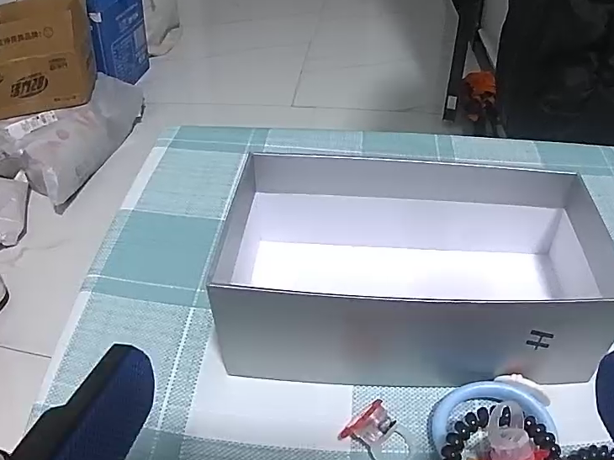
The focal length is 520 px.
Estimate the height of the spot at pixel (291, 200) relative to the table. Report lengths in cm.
3.2 centimetres
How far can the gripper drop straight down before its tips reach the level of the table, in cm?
10.1 centimetres
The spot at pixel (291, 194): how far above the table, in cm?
3.6 centimetres
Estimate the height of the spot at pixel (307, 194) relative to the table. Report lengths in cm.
3.6 centimetres
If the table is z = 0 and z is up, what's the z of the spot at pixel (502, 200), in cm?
4.0 centimetres
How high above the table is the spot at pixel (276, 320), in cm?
4.4 centimetres
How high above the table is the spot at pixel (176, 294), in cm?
0.0 centimetres
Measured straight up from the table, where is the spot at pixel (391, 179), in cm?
4.9 centimetres
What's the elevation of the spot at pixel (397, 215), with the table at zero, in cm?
2.5 centimetres
